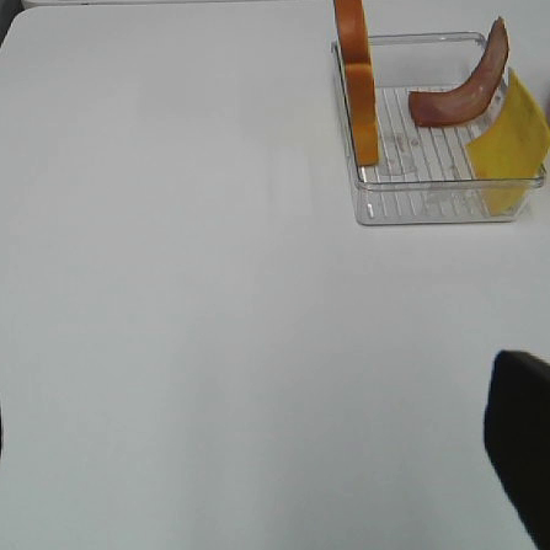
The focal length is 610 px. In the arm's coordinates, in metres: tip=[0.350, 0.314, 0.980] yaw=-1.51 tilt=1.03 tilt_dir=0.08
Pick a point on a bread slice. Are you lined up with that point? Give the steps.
Bread slice: at (354, 69)
Going straight down, the gripper lands: below the image
Gap right in the image ≈ 0.081 m
Gap up in the image ≈ 0.320 m
Image right, in the arm's axes = (cos(yaw), sin(yaw)) = (cos(-1.51), sin(-1.51)) = (0.061, -0.998)
Image up, in the arm's axes = (-sin(yaw), cos(yaw)) = (0.998, 0.061)
Move = gap right × image right + gap up × image up = 0.081 × (0.061, -0.998) + 0.320 × (0.998, 0.061) = (0.324, -0.061) m
Goal = tip + move = (0.350, 0.314) + (0.324, -0.061) = (0.674, 0.253) m
Length of the move = √(0.324² + (-0.061)²) = 0.330 m
Lined up (within 0.02 m)? 0.330 ≥ 0.02, so no
